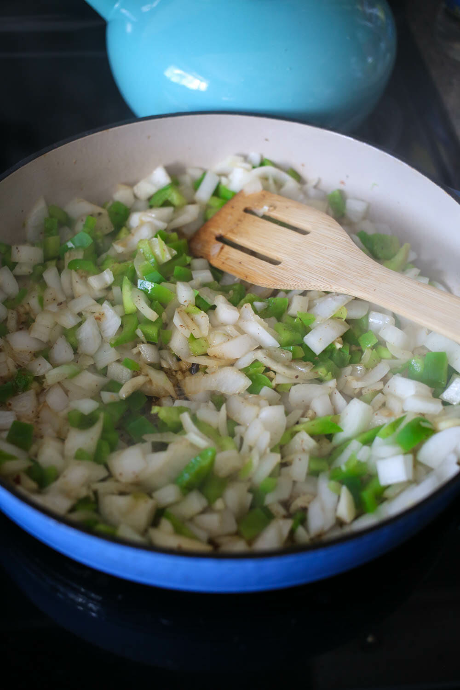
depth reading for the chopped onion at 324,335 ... 478 mm.
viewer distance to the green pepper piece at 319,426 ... 436 mm.
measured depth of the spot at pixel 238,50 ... 512 mm.
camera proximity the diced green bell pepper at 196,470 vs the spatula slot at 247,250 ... The diced green bell pepper.
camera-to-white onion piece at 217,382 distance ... 461 mm.
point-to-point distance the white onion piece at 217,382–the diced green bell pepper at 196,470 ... 69 mm.
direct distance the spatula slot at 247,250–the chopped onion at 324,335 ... 90 mm.
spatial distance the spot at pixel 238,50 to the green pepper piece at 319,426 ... 226 mm.
